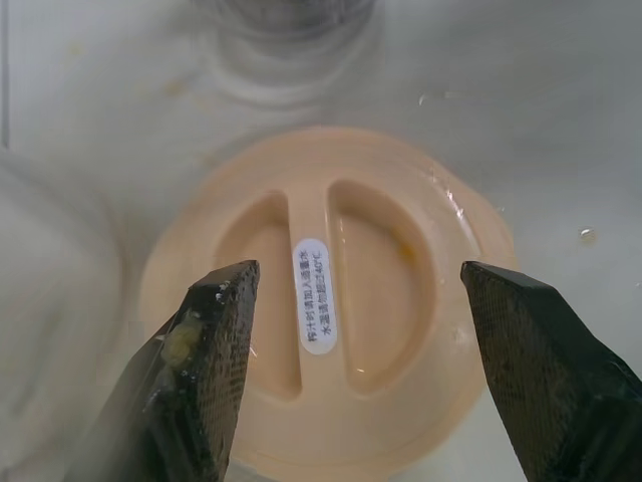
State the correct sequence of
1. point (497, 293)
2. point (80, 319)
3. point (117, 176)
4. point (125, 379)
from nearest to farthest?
1. point (125, 379)
2. point (497, 293)
3. point (80, 319)
4. point (117, 176)

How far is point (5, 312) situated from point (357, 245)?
0.387ft

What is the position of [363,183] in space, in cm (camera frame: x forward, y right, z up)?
(14.2, 1.5, 2.1)

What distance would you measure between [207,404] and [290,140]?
0.391 ft

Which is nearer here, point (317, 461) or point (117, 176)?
point (317, 461)

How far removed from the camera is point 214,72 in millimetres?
202

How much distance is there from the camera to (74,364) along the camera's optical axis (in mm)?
153

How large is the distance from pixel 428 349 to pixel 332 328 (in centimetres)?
3.1

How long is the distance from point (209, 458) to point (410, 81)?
17.5cm

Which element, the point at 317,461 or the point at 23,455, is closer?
the point at 317,461

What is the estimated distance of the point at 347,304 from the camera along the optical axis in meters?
0.138

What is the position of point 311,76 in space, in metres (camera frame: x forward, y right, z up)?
(0.194, -0.005, 0.080)

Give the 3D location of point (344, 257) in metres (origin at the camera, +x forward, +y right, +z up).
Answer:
(0.144, 0.008, -0.006)

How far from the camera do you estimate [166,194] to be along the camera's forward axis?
0.188 meters

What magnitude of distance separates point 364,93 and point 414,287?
0.102m

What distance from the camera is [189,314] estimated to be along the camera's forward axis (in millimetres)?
71

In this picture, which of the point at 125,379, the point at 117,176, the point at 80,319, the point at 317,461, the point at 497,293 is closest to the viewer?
the point at 125,379

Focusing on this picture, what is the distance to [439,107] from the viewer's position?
0.180 meters

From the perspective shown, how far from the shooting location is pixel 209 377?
0.063 m

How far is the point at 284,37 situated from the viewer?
7.89 inches

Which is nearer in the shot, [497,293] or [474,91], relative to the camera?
[497,293]

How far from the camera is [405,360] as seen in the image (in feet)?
0.412

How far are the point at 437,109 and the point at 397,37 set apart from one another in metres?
0.045
